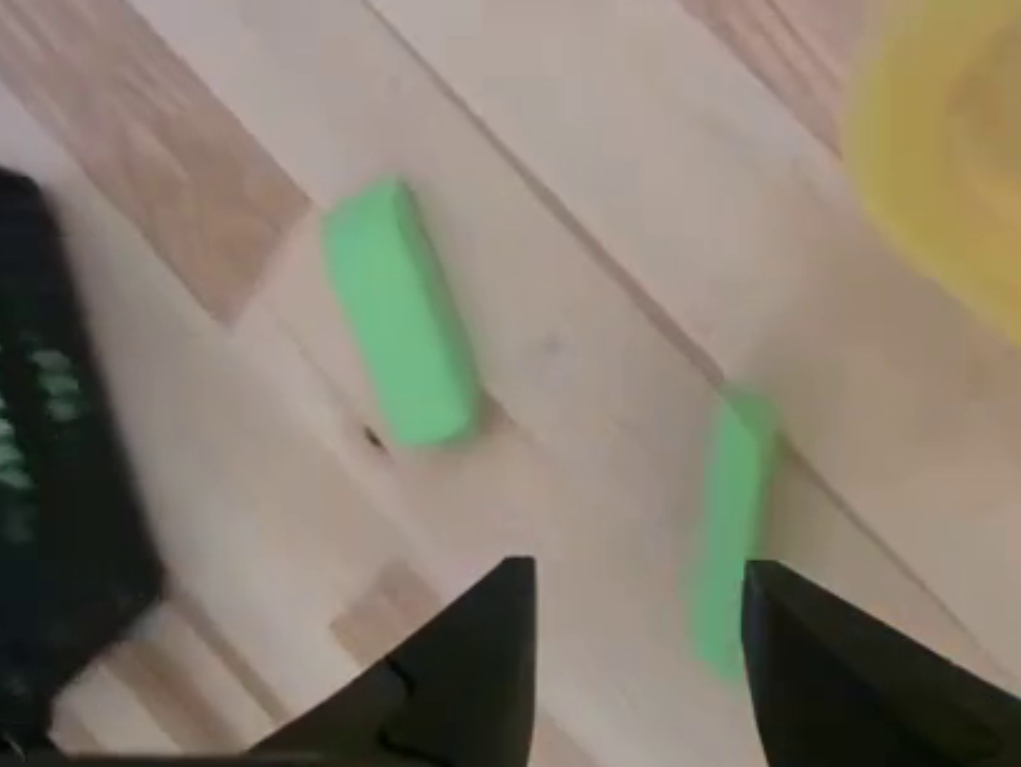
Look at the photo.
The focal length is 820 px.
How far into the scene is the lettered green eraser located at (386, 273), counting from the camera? The camera is 18.1 cm from the lettered green eraser located at (386, 273).
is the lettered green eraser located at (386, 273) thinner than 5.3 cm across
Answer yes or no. Yes.
